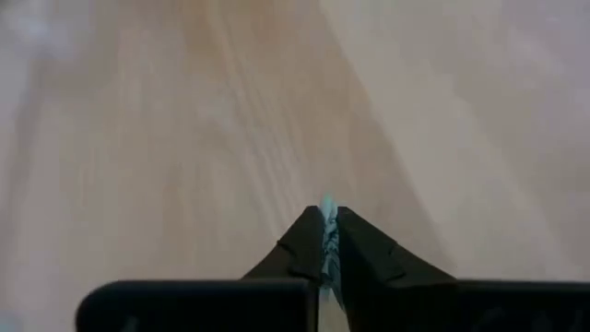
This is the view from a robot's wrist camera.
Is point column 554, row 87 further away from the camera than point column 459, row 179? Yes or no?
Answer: Yes
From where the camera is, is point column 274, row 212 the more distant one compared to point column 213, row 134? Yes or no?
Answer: No
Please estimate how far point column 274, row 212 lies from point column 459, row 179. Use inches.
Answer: The distance is about 3.4 inches.
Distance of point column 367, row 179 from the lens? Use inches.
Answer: Point column 367, row 179 sits about 5.5 inches away.
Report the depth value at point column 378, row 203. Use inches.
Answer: Approximately 5.3 inches.
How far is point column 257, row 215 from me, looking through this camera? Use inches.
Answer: The camera is 5.3 inches from point column 257, row 215.
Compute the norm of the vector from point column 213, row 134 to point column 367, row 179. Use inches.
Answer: My estimate is 3.3 inches.
